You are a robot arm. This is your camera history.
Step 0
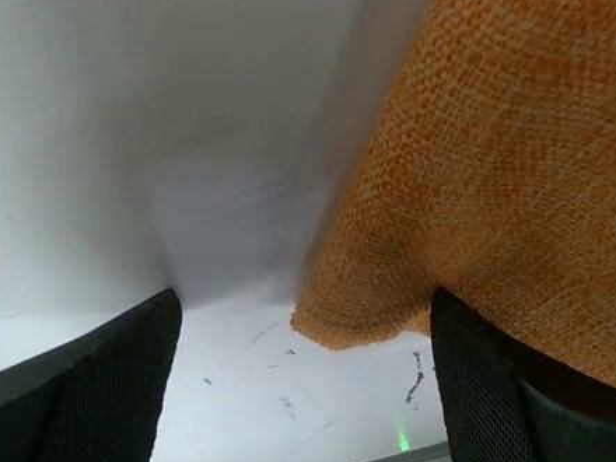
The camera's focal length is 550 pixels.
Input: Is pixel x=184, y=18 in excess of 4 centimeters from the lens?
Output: Yes.
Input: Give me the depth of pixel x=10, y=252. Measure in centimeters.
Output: 12.7 centimeters.
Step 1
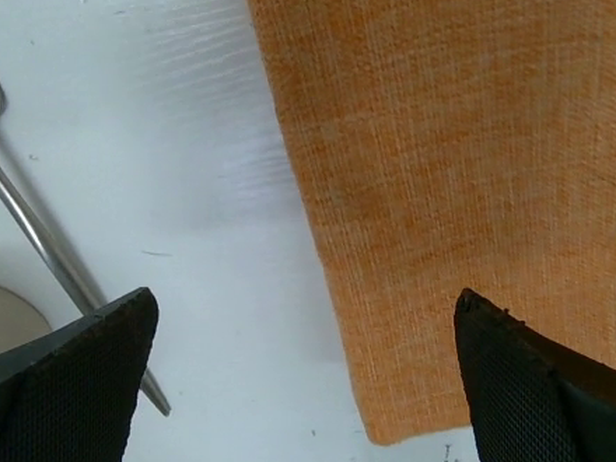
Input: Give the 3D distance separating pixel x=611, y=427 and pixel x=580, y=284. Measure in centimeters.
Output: 13.9 centimeters.
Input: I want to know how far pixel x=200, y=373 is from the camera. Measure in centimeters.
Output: 27.0 centimeters.
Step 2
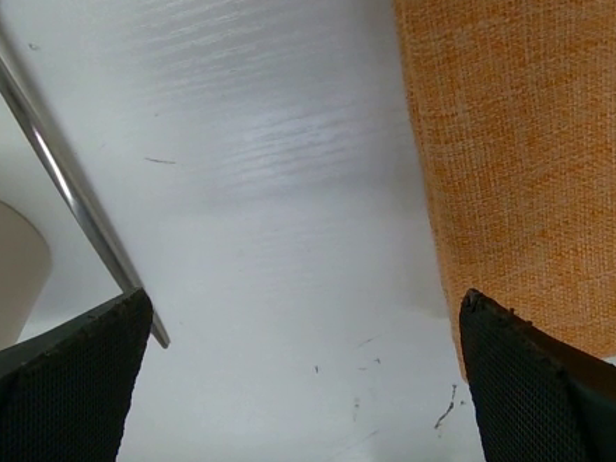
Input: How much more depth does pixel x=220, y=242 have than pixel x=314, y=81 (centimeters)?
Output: 4.8 centimeters.
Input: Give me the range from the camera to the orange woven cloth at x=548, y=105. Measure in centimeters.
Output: 16.7 centimeters.
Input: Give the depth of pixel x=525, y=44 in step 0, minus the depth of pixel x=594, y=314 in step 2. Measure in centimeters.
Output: -12.3 centimeters.
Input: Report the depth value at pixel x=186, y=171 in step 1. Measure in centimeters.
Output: 20.1 centimeters.
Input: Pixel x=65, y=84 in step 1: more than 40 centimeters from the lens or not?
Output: No.
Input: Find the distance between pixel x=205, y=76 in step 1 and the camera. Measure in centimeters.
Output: 17.8 centimeters.
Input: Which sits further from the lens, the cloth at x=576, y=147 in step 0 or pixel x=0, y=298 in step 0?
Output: Pixel x=0, y=298 in step 0.
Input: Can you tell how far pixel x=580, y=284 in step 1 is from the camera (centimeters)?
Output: 19.2 centimeters.
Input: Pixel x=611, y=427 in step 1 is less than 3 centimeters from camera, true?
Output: No.
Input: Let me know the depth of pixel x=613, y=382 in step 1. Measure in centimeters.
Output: 8.3 centimeters.
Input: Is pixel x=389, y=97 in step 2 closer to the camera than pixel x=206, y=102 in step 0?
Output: No.
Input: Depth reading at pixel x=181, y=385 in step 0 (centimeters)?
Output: 18.3 centimeters.
